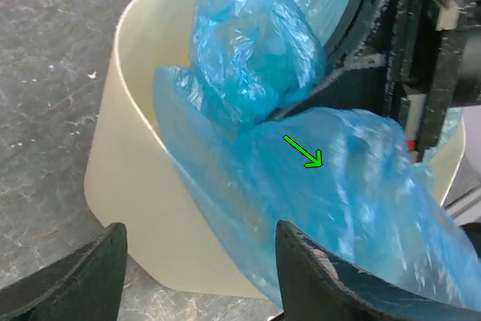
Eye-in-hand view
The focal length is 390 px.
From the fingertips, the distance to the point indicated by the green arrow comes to 2.6 inches.
